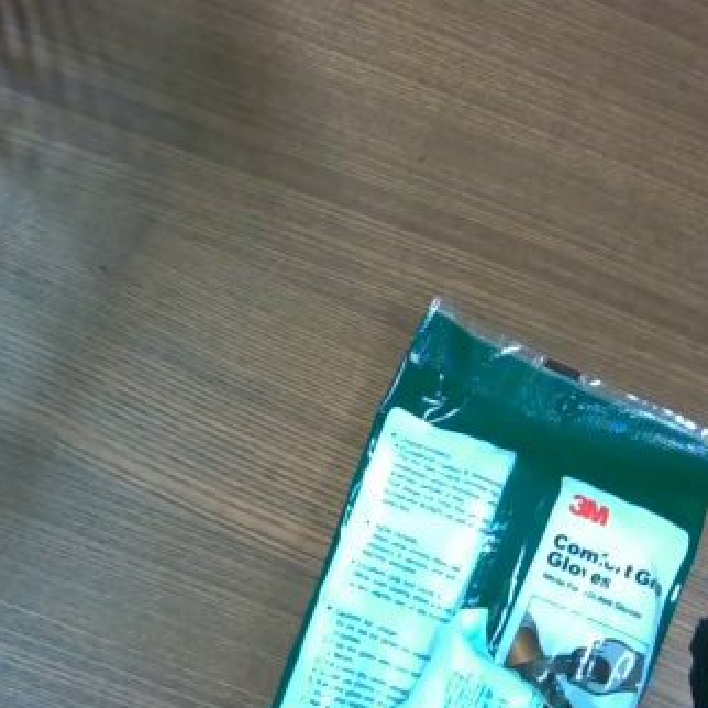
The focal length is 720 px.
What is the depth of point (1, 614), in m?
0.260
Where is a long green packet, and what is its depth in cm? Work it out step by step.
Pixel: (524, 515)
Endpoints: (335, 541), (656, 657)
Apparent span = √((656 − 335)² + (657 − 541)²) = 341 px
Physical span ≈ 12.8 cm
Depth = focal length × physical span / apparent span = 720 × 12.8 / 341 = 27.0 cm
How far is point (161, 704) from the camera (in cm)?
25.9
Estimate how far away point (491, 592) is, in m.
0.263
